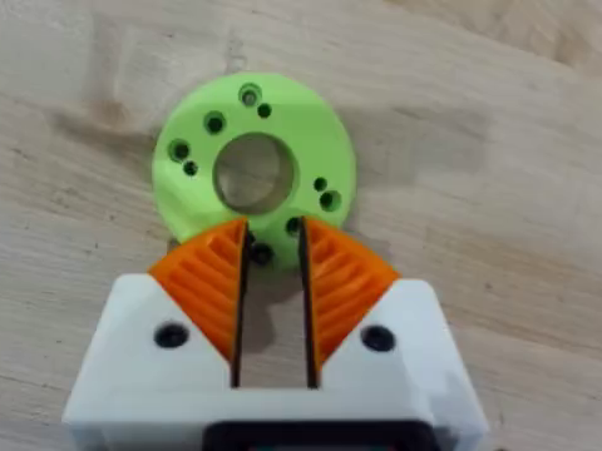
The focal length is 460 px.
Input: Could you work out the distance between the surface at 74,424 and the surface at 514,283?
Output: 21.6 cm
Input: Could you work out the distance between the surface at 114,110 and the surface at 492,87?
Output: 18.0 cm
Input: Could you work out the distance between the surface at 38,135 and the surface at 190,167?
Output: 7.1 cm
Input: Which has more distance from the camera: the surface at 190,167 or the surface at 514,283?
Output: the surface at 514,283
